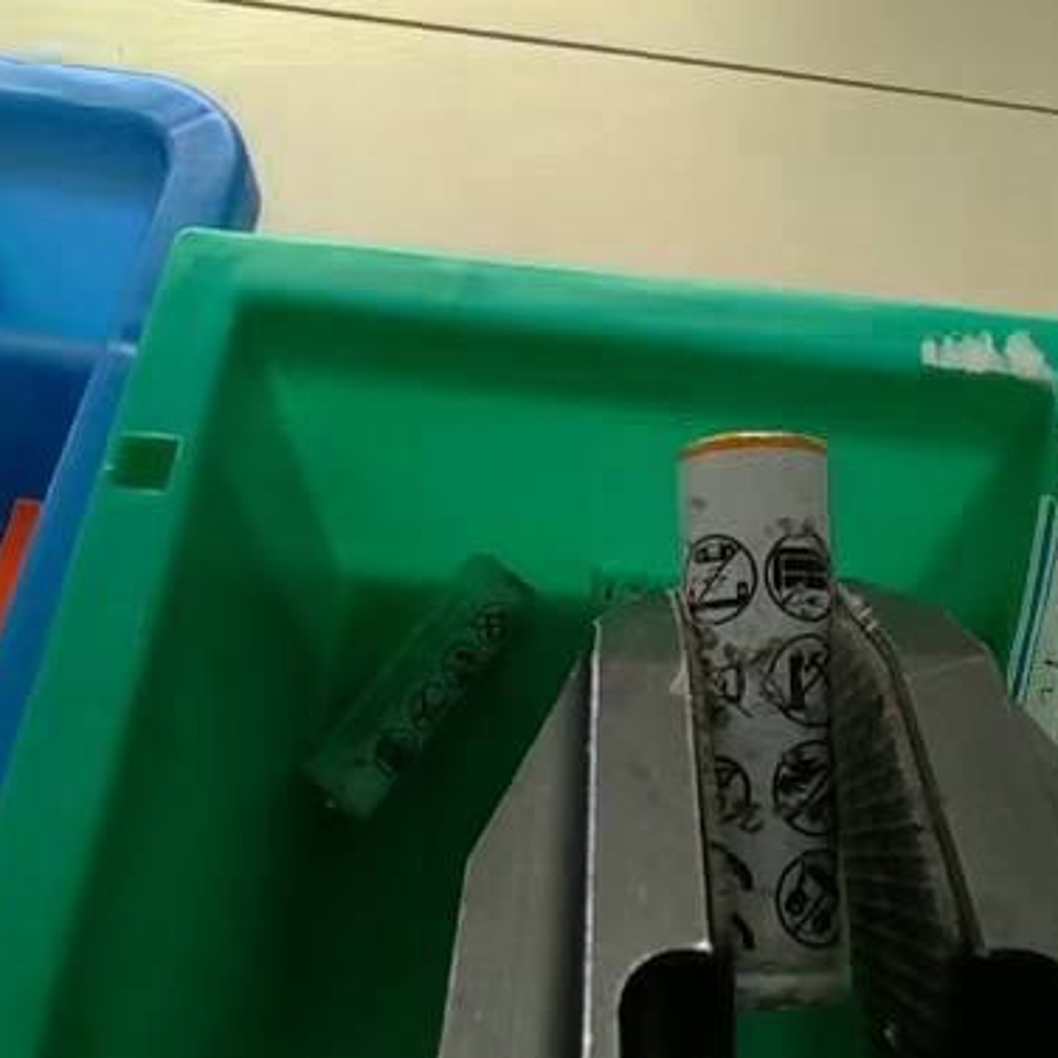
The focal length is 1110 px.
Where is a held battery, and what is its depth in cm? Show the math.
Location: (758, 704)
Edge pixels: (753, 433), (771, 1004)
Size in the image = sqrt((771 - 753)**2 + (1004 - 433)**2) = 571 px
Real size ~ 4.6 cm
Distance = focal length * real size / size in the image = 1110 * 4.6 / 571 = 8.9 cm
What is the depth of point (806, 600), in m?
0.092
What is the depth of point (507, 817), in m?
0.069
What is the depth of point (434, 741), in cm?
18.2
